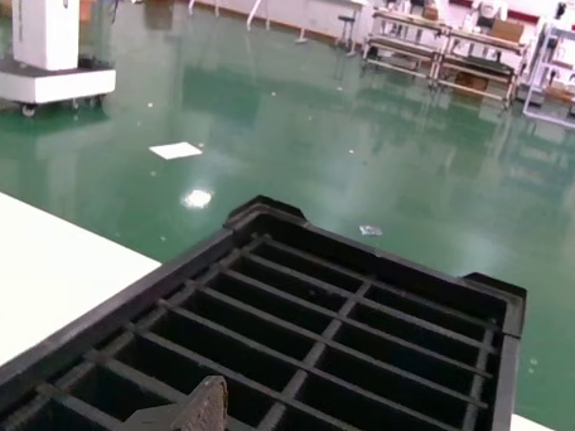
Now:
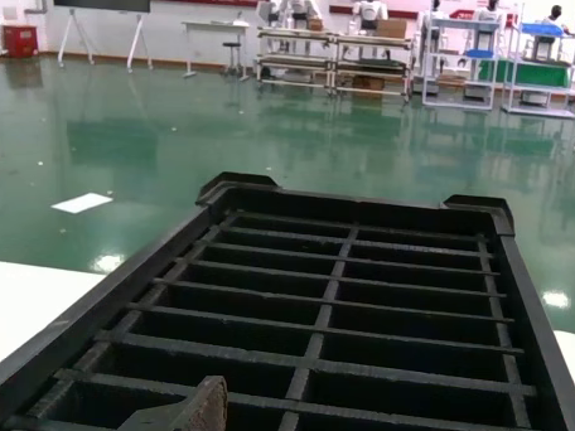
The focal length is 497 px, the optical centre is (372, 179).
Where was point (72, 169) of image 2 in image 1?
[179, 113]
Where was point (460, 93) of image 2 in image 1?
[566, 109]
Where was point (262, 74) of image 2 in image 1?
[369, 54]
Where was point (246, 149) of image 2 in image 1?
[335, 126]
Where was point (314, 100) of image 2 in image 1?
[414, 88]
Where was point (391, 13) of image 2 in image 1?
[511, 13]
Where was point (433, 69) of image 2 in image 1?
[541, 80]
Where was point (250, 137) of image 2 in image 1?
[342, 116]
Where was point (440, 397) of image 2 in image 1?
out of view
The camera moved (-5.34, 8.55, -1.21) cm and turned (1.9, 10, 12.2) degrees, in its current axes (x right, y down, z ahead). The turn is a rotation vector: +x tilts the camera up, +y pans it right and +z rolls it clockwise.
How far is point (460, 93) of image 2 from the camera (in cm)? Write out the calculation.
Match in image 1: (566, 109)
Lens distortion: small
Corrected for the turn = (566, 109) rotated by (-1.9, -10, -12.2) degrees = (455, 100)
Shift in y = 100 - 93 = 7 px, too small to triangulate
Estimated depth ≈ 640.5 cm
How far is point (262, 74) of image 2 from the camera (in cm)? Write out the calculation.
Match in image 1: (369, 54)
Lens distortion: small
Corrected for the turn = (369, 54) rotated by (-1.9, -10, -12.2) degrees = (257, 82)
Shift in y = 82 - 74 = 8 px, too small to triangulate
Estimated depth ≈ 645.9 cm
